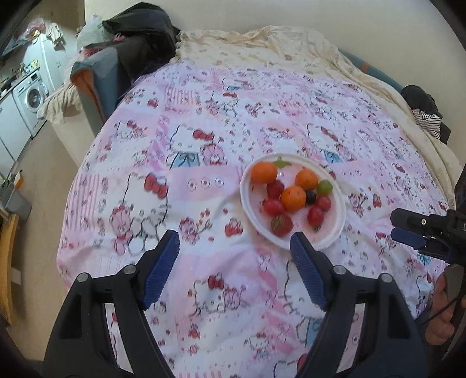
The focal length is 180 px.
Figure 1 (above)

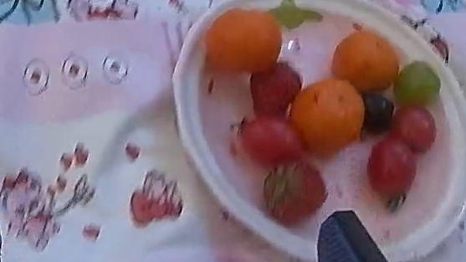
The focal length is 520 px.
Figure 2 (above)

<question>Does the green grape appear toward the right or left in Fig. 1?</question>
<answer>right</answer>
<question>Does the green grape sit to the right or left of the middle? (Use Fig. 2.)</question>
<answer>right</answer>
